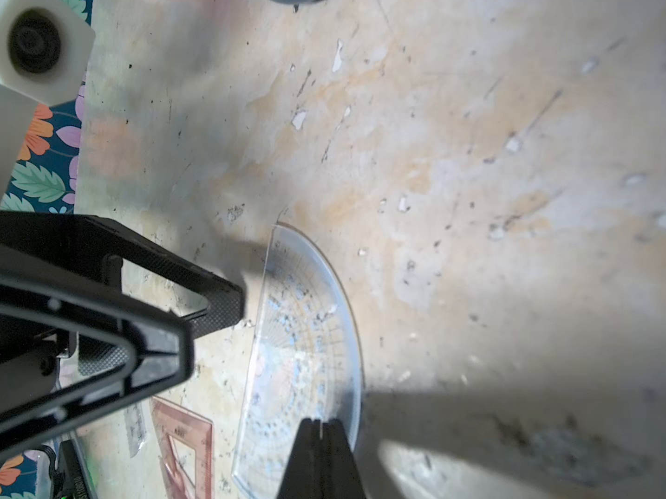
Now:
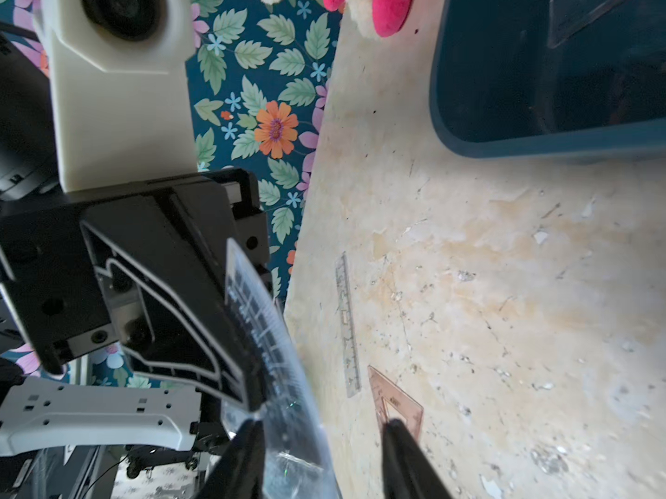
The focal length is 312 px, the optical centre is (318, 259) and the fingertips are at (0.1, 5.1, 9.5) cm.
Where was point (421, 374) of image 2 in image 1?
[205, 374]
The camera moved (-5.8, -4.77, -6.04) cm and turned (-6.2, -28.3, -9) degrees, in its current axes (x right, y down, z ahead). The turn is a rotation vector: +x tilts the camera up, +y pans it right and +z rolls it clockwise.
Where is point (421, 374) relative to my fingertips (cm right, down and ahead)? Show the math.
Match in image 1: (205, 374)
Lens distortion: small
With the camera's turn undone = (205, 374) rotated by (6.2, 28.3, 9) degrees = (352, 325)
Disparity in x = 352 - 421 = -69 px
Pixels from centre = 352 - 318 = 34 px
Depth = (focal length * move right - pixels from centre * move ahead) / disparity = (312 * (-5.8) - 34 * (-6.04)) / (-69) = (-1809.6 - (-205.36)) / (-69) = -1604.24 / (-69) = 23.2 cm
Right of the camera ~ 7.6 cm
Down from the camera ~ 8.0 cm
Offset = (right, down, depth) - fingertips = (7.6, 8.0, 23.2) - (0.1, 5.1, 9.5) = (7.5, 2.9, 13.7) cm
Would the fingertips close on that exact spot? no
